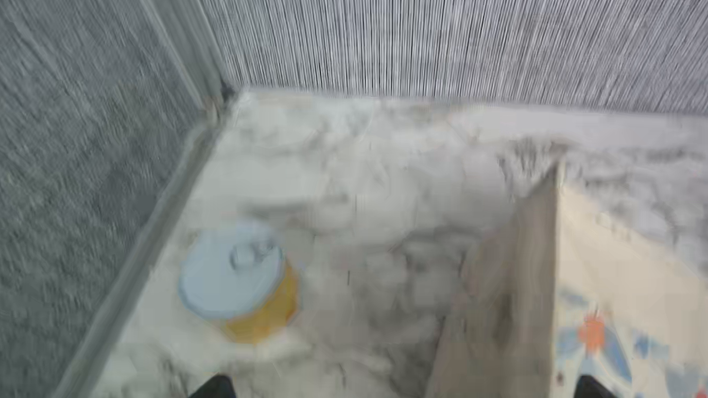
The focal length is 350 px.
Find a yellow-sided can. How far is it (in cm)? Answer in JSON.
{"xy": [238, 283], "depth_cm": 24.0}
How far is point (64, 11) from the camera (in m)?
0.288
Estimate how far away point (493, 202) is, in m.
0.358
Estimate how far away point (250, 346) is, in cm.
27.2
